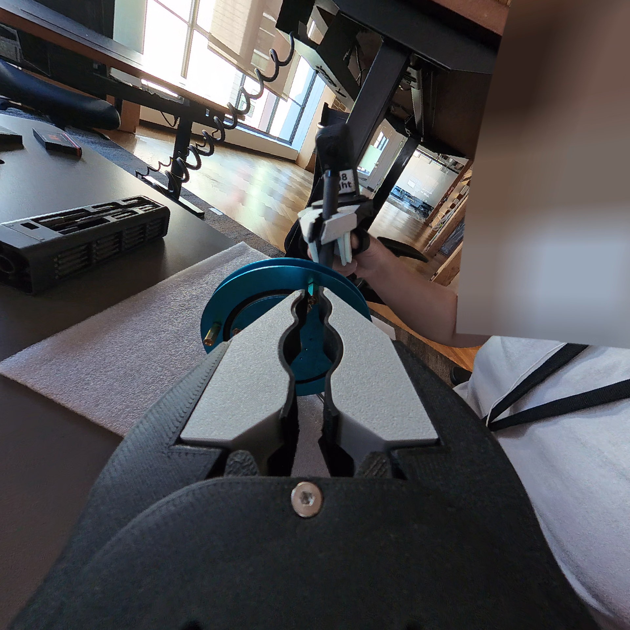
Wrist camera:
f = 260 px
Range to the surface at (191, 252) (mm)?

340

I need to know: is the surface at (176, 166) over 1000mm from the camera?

Yes.

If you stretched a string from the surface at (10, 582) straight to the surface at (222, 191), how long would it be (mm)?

3096

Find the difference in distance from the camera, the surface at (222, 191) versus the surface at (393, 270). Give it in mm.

2341

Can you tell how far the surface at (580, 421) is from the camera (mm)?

231

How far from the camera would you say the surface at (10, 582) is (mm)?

104

